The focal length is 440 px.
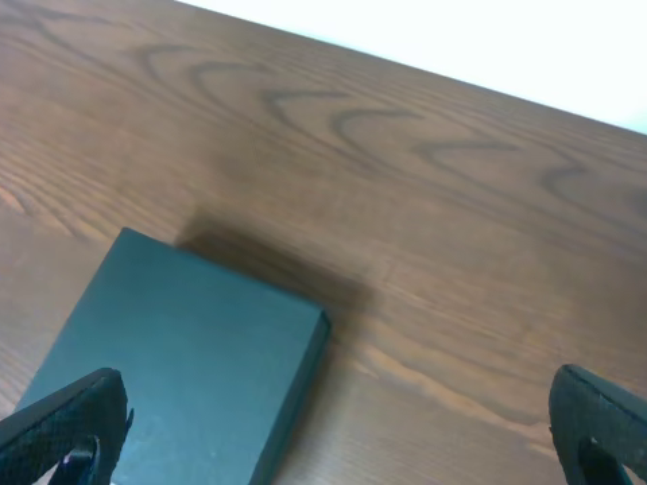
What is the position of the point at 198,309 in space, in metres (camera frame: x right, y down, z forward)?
(-0.104, 0.056, 0.366)

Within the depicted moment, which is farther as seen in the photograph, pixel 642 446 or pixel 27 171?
pixel 27 171

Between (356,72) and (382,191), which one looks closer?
(382,191)

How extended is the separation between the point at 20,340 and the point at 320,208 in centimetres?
34.7

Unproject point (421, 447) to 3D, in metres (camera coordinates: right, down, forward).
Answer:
(0.087, 0.183, 0.387)

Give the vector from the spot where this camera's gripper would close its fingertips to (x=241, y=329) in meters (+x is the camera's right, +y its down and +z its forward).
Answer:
(-0.067, 0.036, 0.261)

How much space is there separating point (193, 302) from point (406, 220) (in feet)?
0.755

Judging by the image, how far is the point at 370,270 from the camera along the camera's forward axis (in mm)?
448

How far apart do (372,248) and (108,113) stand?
38.1 cm

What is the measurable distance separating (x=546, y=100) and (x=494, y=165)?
0.351 feet

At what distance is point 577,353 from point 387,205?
0.756ft

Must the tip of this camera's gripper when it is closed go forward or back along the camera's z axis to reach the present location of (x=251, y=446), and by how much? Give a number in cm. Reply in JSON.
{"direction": "forward", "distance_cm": 23.1}

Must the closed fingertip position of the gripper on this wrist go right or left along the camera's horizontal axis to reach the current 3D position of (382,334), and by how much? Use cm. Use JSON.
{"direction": "right", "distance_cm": 5.6}

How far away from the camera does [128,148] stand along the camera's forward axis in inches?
21.08

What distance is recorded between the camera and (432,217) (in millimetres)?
460

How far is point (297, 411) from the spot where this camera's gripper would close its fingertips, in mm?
327

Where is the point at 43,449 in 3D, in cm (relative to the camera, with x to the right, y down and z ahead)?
(-4.8, 3.5, 7.5)

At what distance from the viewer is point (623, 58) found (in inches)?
16.52

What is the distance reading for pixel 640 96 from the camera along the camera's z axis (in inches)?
17.42

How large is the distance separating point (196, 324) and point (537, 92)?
0.442 m

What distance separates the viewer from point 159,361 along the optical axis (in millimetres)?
355

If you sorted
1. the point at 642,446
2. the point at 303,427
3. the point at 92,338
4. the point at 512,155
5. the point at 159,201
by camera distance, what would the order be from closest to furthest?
the point at 642,446, the point at 92,338, the point at 303,427, the point at 512,155, the point at 159,201

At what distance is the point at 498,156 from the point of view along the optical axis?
0.476m

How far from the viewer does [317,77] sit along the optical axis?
1.774ft

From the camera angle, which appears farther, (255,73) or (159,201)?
(255,73)

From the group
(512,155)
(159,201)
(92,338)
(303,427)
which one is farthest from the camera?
(159,201)

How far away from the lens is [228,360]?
349 mm
